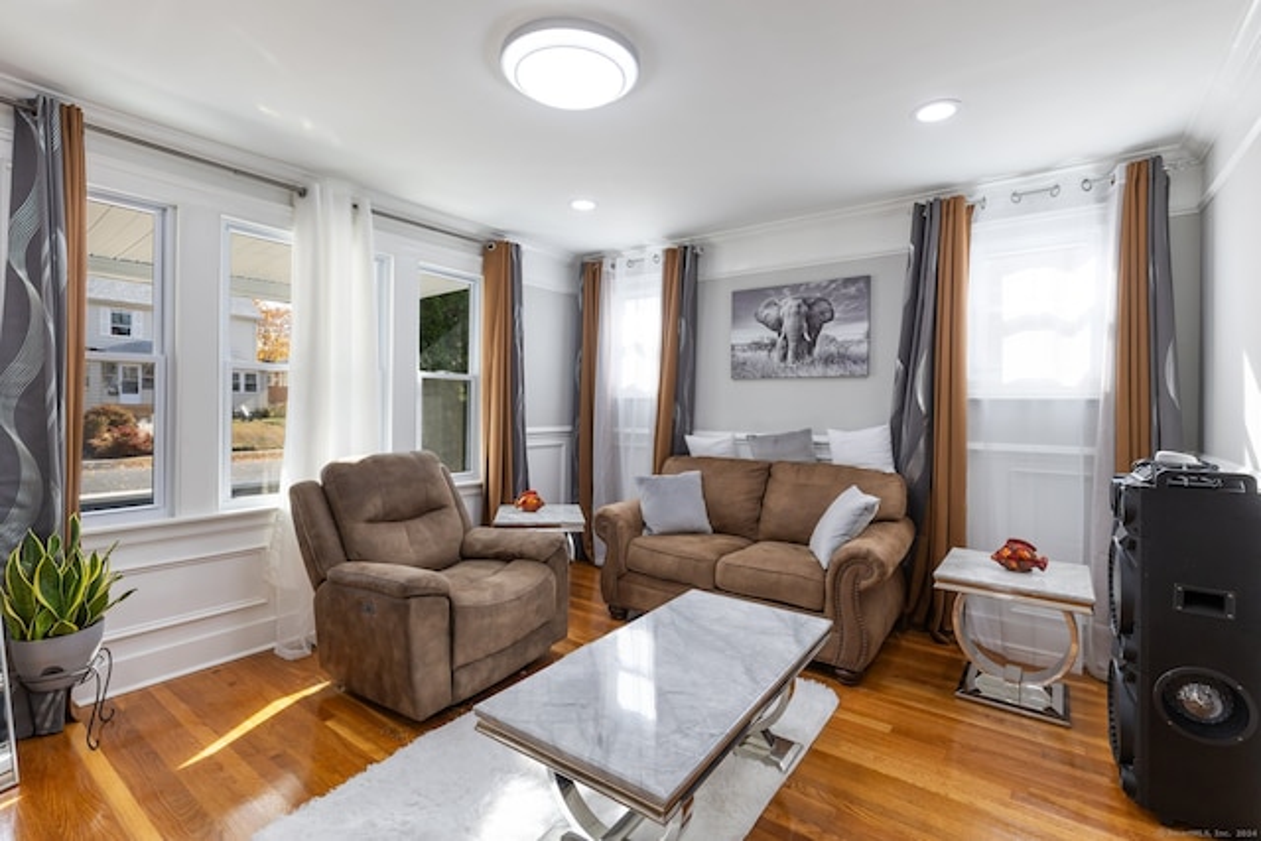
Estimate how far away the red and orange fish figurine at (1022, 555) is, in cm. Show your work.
Endpoints: (990, 556), (1046, 556)
Real span: about 24.6 cm
Span in the image = 1046 - 990 = 56 px
Focal length: about 610 px
Depth = focal length * real span / span in the image = 610 * 24.6 / 56 = 268.0 cm
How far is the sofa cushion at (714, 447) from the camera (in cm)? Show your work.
Endpoints: (687, 446), (735, 446)
Real span: about 33.1 cm
Span in the image = 735 - 687 = 48 px
Depth = focal length * real span / span in the image = 610 * 33.1 / 48 = 420.6 cm
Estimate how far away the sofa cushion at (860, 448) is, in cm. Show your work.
Endpoints: (828, 448), (892, 448)
Real span: about 37.4 cm
Span in the image = 892 - 828 = 64 px
Depth = focal length * real span / span in the image = 610 * 37.4 / 64 = 356.5 cm
